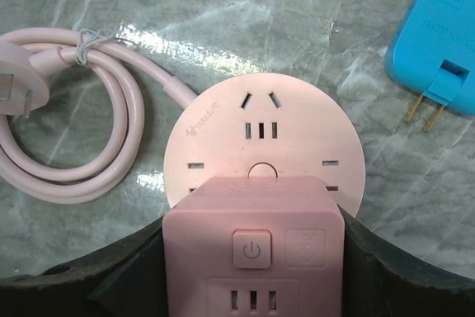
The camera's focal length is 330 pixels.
To carry something from the plug at pixel (462, 47) over to the pink cube at pixel (252, 224), which direction in the camera image does the arm travel, left or right?

Left.

A rangefinder aimed at the plug at pixel (462, 47) accidentally measured the pink cube at pixel (252, 224) instead. Is the resulting reading for the plug at pixel (462, 47) too high or too low?

Too low.

Pulling a string tight with the plug at pixel (462, 47) as the anchor and the pink cube at pixel (252, 224) as the far end, which way does it stretch in the image, right or left?

Left.

In the OpenGL convention, where the camera looks down the negative z axis, which object has a z value nearer to zero, the plug at pixel (462, 47) or the pink cube at pixel (252, 224)?

The pink cube.

